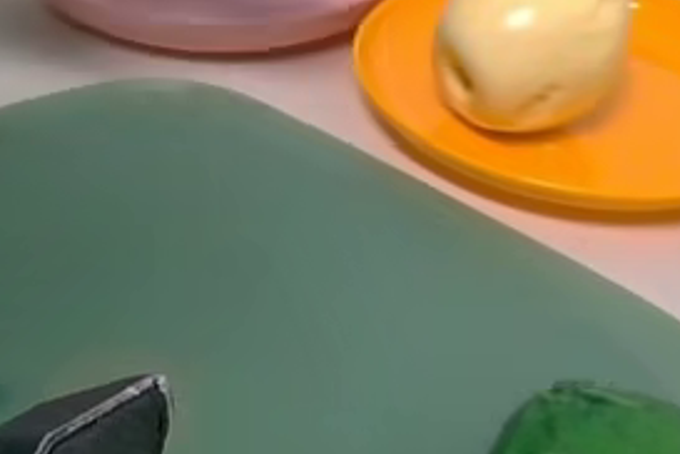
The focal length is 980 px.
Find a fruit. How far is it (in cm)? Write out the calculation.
Location: (531, 43)
Edge pixels: (439, 26), (625, 45)
Span in the image = √((625 − 439)² + (45 − 26)²) = 187 px
Actual span ≈ 7.2 cm
Distance from the camera = focal length × actual span / span in the image = 980 × 7.2 / 187 = 37.7 cm
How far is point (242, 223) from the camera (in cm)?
34.0
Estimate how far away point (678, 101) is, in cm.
43.0
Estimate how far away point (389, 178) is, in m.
0.369
